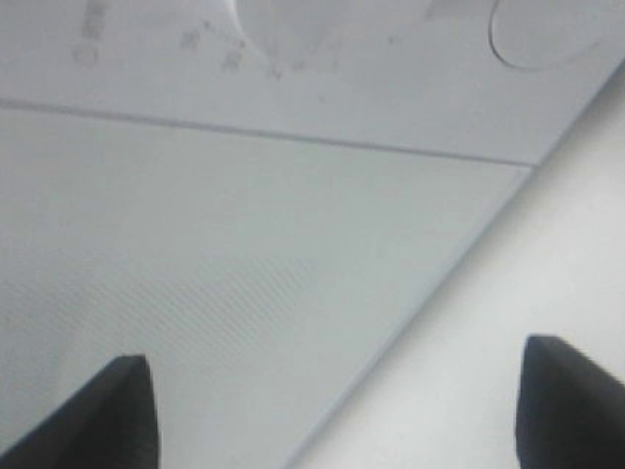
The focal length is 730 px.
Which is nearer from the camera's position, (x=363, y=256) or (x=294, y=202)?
(x=294, y=202)

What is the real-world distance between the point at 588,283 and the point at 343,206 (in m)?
0.077

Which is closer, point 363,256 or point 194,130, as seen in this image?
point 194,130

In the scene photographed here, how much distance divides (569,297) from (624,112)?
54 millimetres

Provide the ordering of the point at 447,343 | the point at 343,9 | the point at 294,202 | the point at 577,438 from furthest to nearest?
the point at 447,343 > the point at 294,202 > the point at 343,9 > the point at 577,438

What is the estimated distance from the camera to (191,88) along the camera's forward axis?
140 mm

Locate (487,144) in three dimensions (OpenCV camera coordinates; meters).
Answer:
(0.042, -0.022, 0.175)

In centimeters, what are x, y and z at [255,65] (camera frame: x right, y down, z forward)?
(-1.1, -3.2, 13.9)

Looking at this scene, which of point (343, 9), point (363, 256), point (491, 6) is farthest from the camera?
point (363, 256)

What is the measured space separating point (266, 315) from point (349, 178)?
5.5cm

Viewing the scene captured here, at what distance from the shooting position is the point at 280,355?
0.226 metres

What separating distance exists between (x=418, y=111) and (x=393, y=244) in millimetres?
48

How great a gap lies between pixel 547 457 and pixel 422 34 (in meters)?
0.083

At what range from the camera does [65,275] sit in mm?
173

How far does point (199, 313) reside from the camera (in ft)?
0.651

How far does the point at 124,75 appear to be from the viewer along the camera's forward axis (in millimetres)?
134

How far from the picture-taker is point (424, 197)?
0.606 feet

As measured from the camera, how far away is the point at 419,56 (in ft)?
0.486

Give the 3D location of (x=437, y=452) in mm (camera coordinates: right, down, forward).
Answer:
(42, 74, 252)

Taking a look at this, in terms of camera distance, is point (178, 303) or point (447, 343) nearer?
point (178, 303)

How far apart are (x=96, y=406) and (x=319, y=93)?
0.079 meters

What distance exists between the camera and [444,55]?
0.150 meters

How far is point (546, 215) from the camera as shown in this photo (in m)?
0.222
